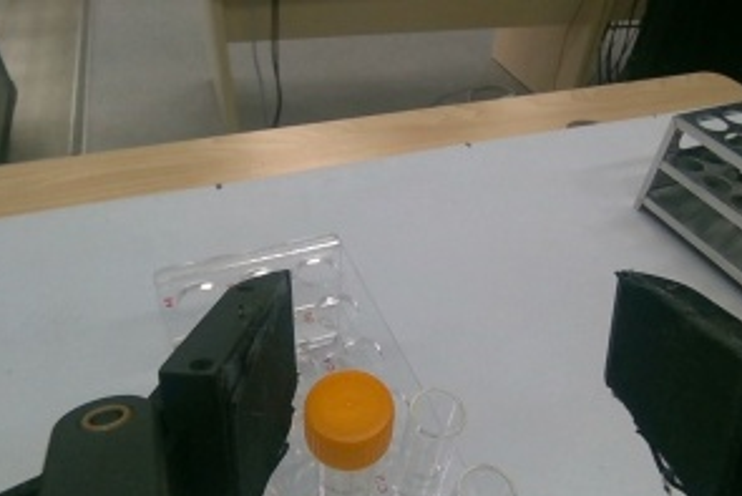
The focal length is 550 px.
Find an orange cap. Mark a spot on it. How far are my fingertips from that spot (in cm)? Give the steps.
Where the fingertips would meet: pixel (445, 312), depth ~ 11.2 cm
Orange cap: pixel (350, 436), depth ~ 11.9 cm
Ahead = object depth - fingertip depth = 11.9 - 11.2 = 0.7 cm
Right of the fingertips ~ -2.0 cm
Down from the fingertips ~ 2.7 cm
Distance = sqrt(ahead**2 + right**2 + down**2) = sqrt(0.7**2 + (-2.0)**2 + 2.7**2) = 3.4 cm
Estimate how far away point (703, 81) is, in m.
0.618
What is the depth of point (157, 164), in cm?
43.0
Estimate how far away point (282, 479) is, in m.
0.164
